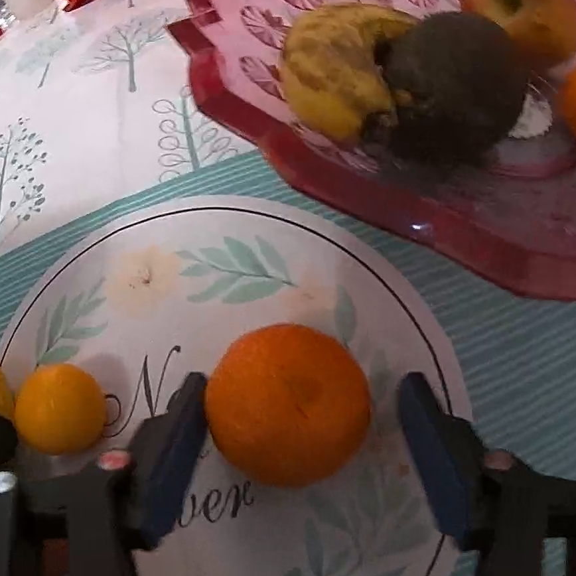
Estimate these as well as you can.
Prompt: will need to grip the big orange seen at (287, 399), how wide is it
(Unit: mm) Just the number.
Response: 43

